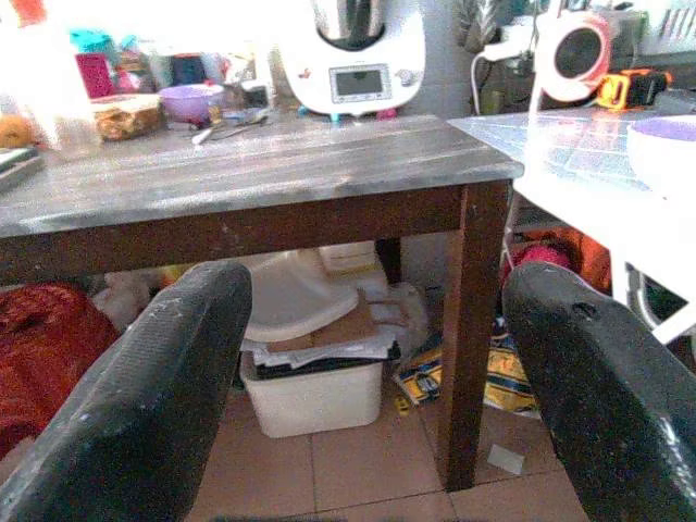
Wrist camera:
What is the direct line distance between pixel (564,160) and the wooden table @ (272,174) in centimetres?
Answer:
37.5 cm
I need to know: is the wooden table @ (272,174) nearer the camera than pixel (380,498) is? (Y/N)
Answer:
Y
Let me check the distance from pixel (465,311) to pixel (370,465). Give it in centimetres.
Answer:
50.6 cm
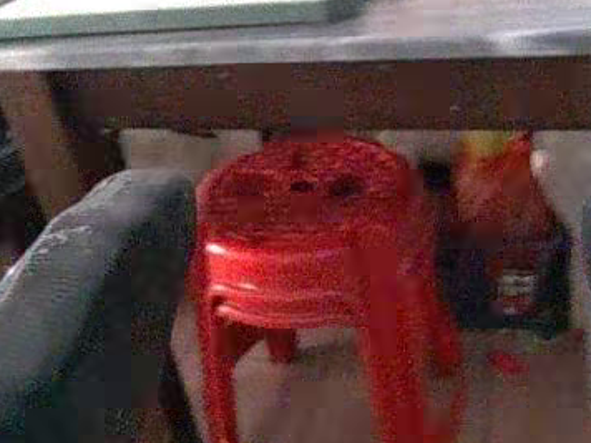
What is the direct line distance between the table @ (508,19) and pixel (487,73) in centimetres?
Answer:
4.6 cm
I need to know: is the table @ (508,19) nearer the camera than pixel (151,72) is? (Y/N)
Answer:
Y
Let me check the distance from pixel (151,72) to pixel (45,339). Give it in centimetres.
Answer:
56.9 cm
